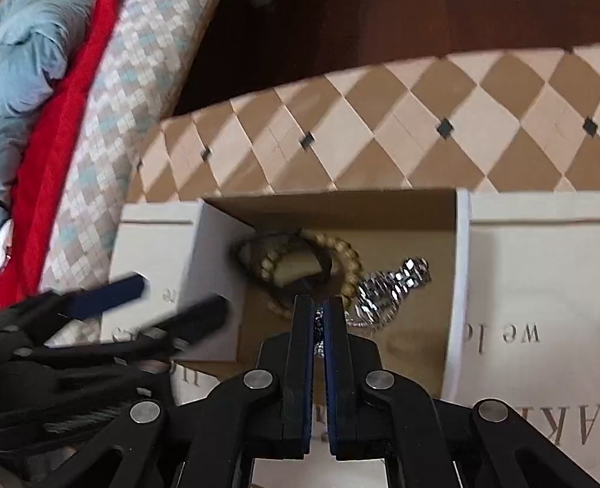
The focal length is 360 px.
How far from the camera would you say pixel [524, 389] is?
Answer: about 19.0 centimetres
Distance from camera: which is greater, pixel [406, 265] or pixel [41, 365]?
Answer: pixel [406, 265]
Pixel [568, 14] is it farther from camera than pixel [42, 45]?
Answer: yes
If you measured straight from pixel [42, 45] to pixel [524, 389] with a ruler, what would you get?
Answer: about 84.3 centimetres
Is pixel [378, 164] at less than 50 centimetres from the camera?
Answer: yes
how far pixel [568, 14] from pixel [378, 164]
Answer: about 89.9 centimetres
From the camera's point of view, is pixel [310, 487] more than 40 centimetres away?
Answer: no
